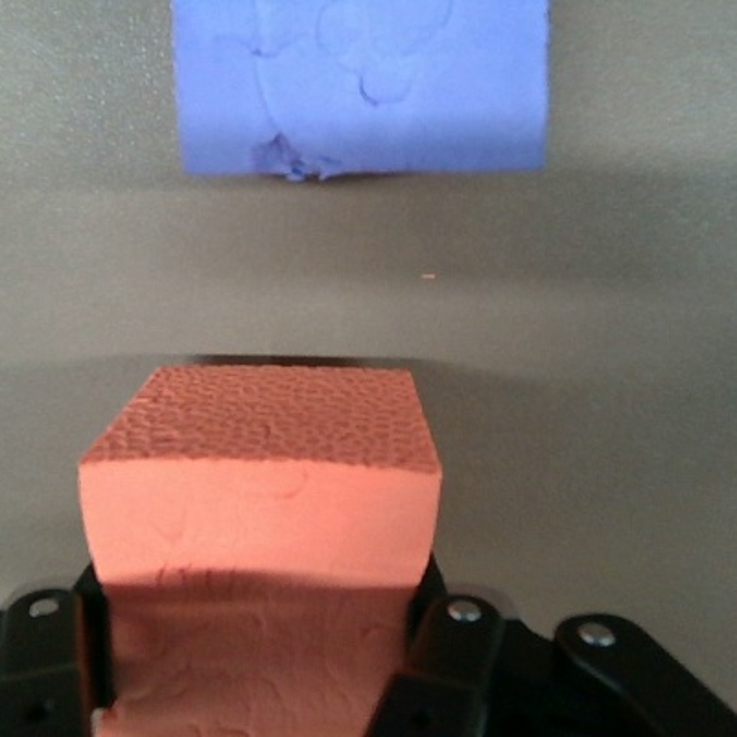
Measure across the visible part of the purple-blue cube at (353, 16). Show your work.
True size ≈ 6.0 cm
Edge pixels: (172, 16), (548, 16)
Apparent size = 548 - 172 = 376 px
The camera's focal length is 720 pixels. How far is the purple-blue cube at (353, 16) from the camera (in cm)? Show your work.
Depth = focal length * true size / apparent size = 720 * 6.0 / 376 = 11.5 cm
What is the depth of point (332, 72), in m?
0.115
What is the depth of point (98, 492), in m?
0.117
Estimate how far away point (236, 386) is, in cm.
15.7
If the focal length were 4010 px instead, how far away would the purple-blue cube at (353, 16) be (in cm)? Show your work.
Depth = focal length * true size / apparent size = 4010 * 6.0 / 376 = 64.0 cm
